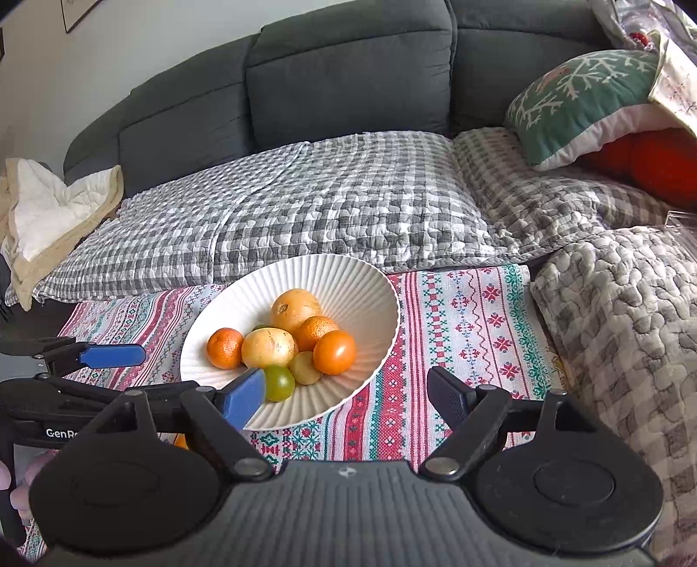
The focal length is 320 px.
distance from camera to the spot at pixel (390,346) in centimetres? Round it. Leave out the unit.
24
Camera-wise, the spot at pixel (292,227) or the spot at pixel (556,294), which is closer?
spot at pixel (556,294)
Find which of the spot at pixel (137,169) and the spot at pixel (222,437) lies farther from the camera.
spot at pixel (137,169)
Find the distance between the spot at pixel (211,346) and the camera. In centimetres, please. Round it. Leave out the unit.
27
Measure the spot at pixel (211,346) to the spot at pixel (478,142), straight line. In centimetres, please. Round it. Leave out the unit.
62
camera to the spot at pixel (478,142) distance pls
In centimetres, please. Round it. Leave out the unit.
59
